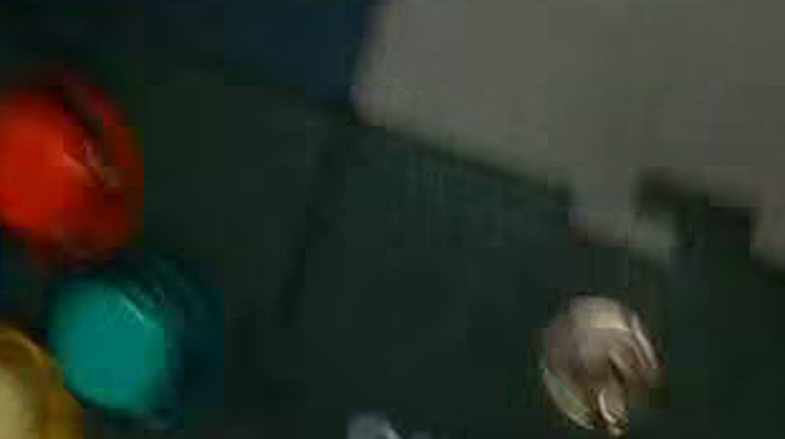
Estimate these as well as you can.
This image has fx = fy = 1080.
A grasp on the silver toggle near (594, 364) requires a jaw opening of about 1.8 centimetres.
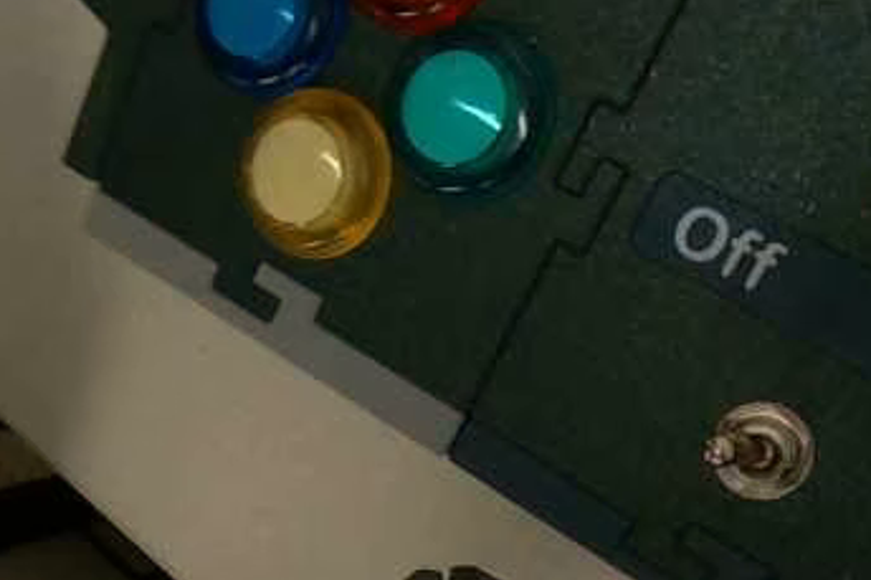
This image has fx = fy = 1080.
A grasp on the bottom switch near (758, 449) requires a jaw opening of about 1.7 centimetres.
